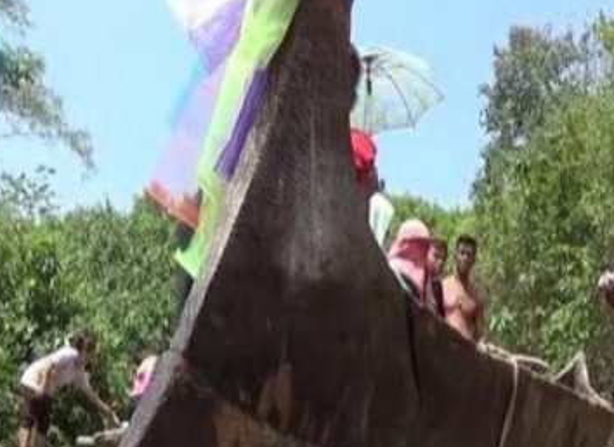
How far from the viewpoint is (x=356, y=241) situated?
150 inches

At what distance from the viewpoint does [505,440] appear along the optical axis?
14.6 feet

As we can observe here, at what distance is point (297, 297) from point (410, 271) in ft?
12.6

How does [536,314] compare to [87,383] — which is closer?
[87,383]

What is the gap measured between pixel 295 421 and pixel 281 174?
555mm

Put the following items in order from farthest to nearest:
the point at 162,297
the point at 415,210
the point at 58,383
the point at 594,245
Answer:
the point at 415,210 → the point at 162,297 → the point at 594,245 → the point at 58,383

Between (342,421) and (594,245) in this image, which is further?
(594,245)

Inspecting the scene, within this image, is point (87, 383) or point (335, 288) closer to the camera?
point (335, 288)

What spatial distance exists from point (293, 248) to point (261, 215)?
0.13 meters

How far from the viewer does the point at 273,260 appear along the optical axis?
357cm

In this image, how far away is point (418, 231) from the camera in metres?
8.04

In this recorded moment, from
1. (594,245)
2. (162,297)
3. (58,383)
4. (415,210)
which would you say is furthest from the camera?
(415,210)

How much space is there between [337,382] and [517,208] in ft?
78.7

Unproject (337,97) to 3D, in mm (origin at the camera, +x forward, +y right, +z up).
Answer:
(3881, 72, 299)

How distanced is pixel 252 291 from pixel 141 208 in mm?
37034

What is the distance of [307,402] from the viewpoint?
3.66 m

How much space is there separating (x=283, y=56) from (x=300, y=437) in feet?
2.86

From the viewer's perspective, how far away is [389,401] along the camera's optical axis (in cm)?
390

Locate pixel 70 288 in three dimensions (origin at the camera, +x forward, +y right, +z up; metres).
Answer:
(23.95, -3.47, -0.95)

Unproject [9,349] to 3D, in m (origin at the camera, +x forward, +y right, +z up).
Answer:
(22.24, -4.05, -1.71)

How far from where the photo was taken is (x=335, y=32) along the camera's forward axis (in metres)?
3.89

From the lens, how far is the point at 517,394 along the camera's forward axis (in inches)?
176

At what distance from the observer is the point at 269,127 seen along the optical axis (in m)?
3.65
